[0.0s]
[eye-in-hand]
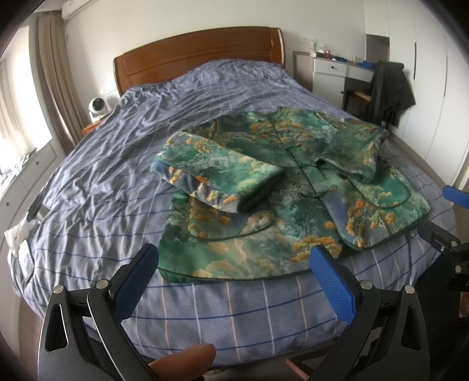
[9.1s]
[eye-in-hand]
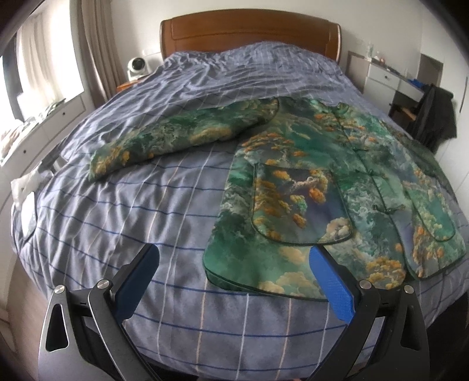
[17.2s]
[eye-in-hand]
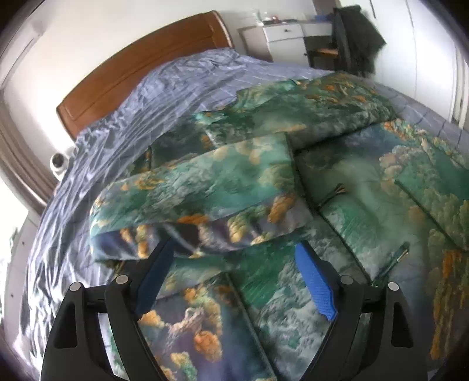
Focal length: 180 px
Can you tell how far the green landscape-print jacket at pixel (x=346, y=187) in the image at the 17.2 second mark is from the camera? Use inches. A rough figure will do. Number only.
6

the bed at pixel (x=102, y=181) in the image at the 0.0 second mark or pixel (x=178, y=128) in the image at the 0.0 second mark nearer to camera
bed at pixel (x=102, y=181) in the image at the 0.0 second mark

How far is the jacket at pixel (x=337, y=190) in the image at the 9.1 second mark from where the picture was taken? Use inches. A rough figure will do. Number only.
10

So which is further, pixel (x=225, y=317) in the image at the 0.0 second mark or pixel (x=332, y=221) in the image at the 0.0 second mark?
pixel (x=332, y=221) in the image at the 0.0 second mark

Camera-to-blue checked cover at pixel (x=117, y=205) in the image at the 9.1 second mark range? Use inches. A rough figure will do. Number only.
11

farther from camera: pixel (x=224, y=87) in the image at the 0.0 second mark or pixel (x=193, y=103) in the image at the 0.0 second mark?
pixel (x=224, y=87) in the image at the 0.0 second mark

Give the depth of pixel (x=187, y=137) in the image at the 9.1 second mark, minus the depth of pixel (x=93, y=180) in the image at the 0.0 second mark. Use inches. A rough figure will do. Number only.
-5

